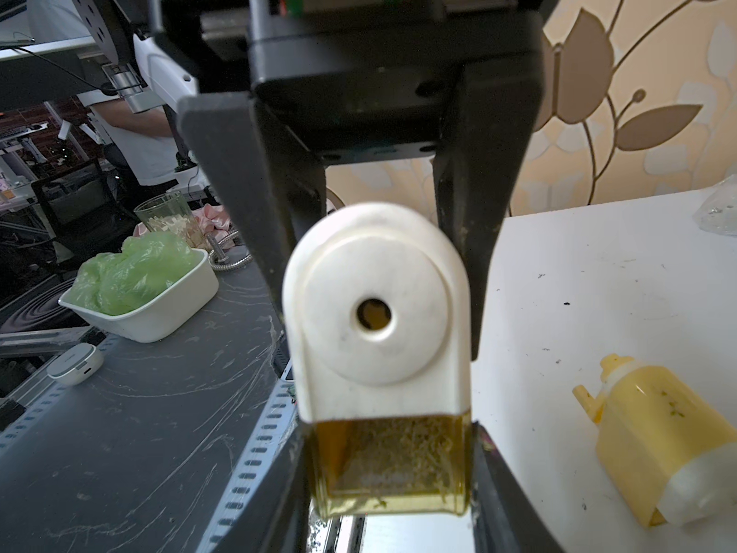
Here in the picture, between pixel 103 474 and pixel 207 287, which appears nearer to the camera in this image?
pixel 103 474

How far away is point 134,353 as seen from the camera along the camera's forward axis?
0.52 m

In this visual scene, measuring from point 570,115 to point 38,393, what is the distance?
91.2 centimetres

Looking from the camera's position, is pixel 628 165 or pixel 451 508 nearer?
pixel 451 508

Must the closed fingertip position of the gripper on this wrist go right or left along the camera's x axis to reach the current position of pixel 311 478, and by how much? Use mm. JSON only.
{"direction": "left", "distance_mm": 23}

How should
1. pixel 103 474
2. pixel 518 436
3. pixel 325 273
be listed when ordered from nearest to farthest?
1. pixel 325 273
2. pixel 518 436
3. pixel 103 474

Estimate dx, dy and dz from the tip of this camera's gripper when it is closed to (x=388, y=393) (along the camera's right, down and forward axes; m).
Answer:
(-0.002, -0.021, -0.015)

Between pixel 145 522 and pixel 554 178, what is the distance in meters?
0.68

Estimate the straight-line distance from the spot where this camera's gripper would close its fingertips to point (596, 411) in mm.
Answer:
210

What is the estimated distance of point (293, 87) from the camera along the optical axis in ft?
0.23

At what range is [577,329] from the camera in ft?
1.03

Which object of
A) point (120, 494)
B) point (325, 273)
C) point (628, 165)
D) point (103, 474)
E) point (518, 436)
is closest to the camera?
point (325, 273)

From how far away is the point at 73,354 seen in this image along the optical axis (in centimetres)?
50.4

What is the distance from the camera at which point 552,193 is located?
0.53m

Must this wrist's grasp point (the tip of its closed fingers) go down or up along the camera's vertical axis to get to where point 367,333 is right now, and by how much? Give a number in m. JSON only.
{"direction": "up", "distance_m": 0.036}

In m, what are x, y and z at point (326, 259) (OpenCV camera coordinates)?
(-0.010, -0.004, 0.075)

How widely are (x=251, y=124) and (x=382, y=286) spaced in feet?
0.15

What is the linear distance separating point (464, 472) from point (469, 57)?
9.5 cm

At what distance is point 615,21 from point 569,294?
0.36 meters

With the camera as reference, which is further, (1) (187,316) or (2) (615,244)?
(1) (187,316)

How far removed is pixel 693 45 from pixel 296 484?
2.158ft

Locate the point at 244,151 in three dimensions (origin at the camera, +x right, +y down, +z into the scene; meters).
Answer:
(-0.030, -0.029, 0.078)

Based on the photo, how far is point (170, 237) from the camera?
0.56 metres

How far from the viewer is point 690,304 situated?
29.4 centimetres

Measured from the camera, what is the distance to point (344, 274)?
75 millimetres

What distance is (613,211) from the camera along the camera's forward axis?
17.54 inches

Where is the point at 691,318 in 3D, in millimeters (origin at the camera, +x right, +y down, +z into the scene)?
(319, 39, 283)
